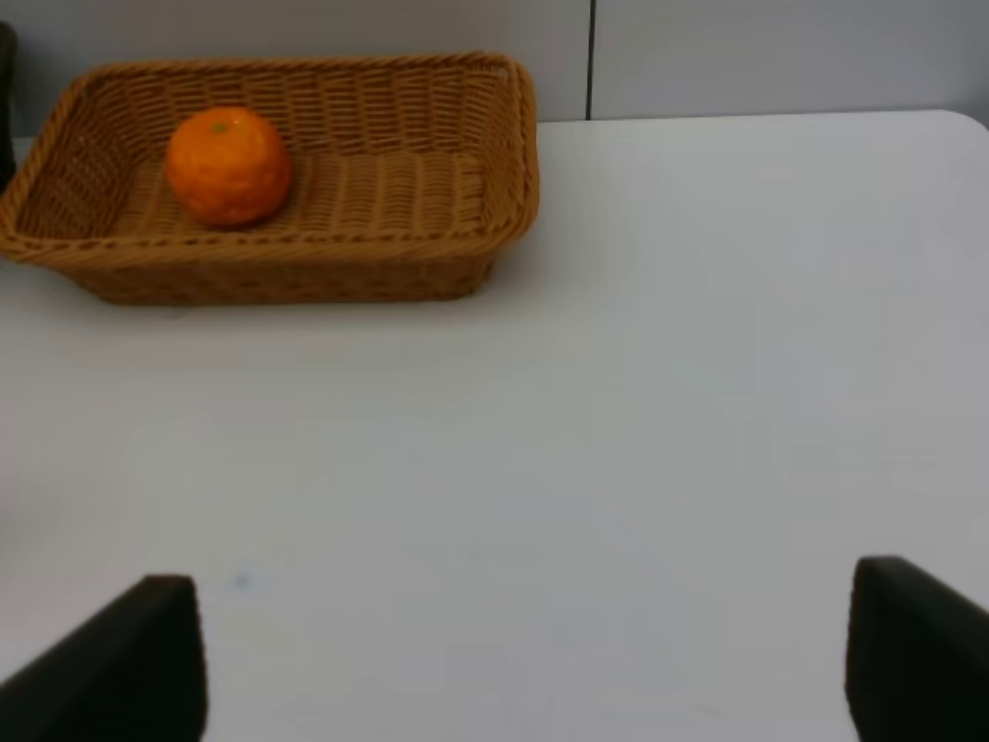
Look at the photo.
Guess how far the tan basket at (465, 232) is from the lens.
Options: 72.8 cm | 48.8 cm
48.8 cm

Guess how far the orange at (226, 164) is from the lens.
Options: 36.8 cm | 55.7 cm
55.7 cm

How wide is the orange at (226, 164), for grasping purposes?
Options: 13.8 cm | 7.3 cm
7.3 cm

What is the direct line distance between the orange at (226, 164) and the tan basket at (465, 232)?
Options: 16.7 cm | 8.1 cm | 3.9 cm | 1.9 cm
16.7 cm

